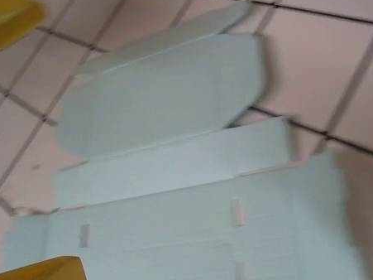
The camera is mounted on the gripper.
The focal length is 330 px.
how far ahead of the gripper tips is the sheet near (189, 221) along its axis
In inches, please. Tell me briefly.
I'd say 5.4 inches.
sideways move needed to align with the sheet near (189, 221) in inches? Tell me briefly.
About 1.1 inches to the left, I think.
